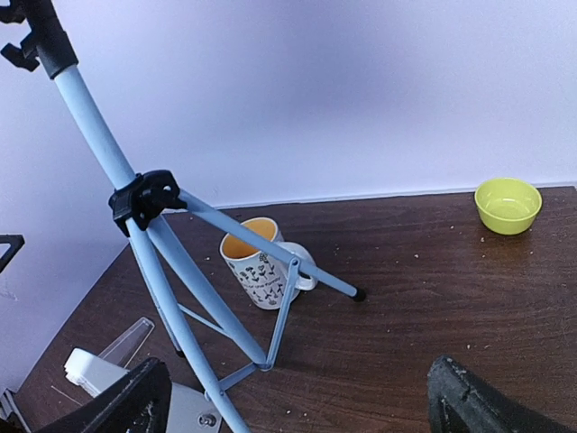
Question: Work out where to send the fingers, relative to themselves, to reach the stand at <141, 196>. In mm, please. Roughly is fine. Spell it out.
Answer: left: one hundred nine millimetres, up: twenty millimetres, forward: one hundred twenty-three millimetres

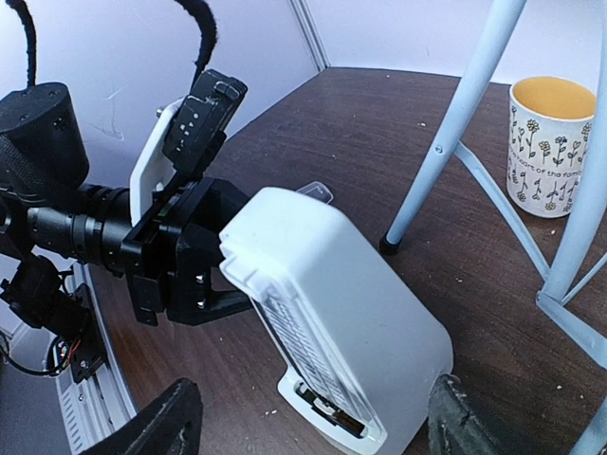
Question: Work out where to send the fingers, relative to themselves, to reach the mug at <551, 108>. In mm, please. Roughly is fine. Spell it out.
Answer: right: two hundred thirty-nine millimetres, up: ninety-six millimetres, forward: two hundred six millimetres

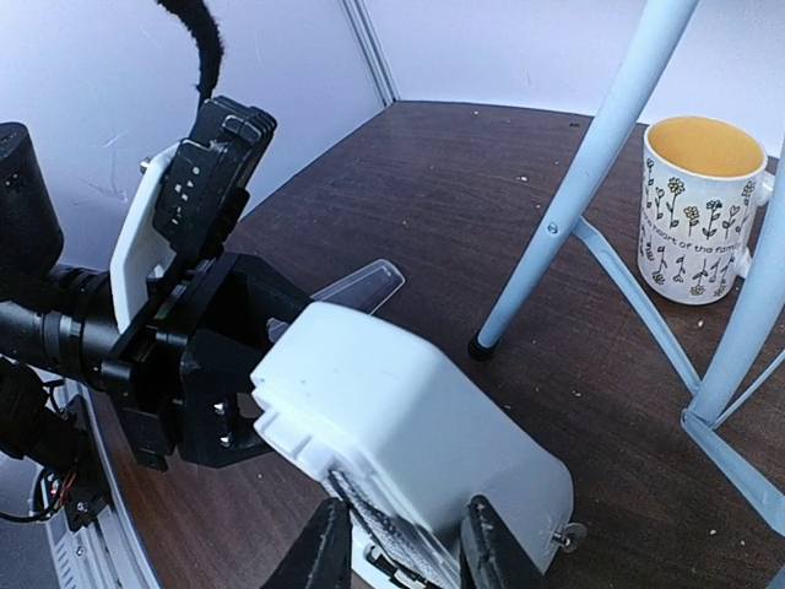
Question: Work out where to send the fingers, relative to themselves, to reach the mug at <707, 180>. In mm, please. Roughly is fine. Spell it out.
Answer: right: one hundred seventy-five millimetres, up: seventy millimetres, forward: one hundred thirty-six millimetres

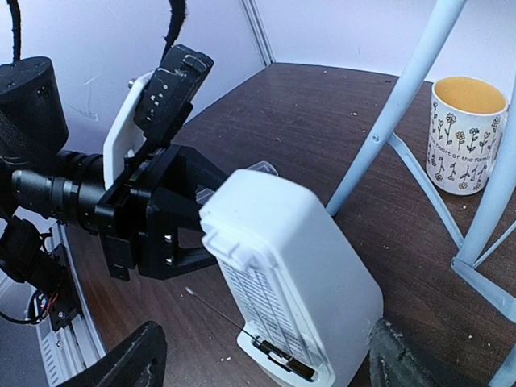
Question: Work out where to send the fingers, relative to themselves, to reach the mug at <468, 113>. In mm, please. Roughly is fine. Spell it out.
Answer: right: one hundred eighty-nine millimetres, up: seventy-five millimetres, forward: one hundred forty-seven millimetres

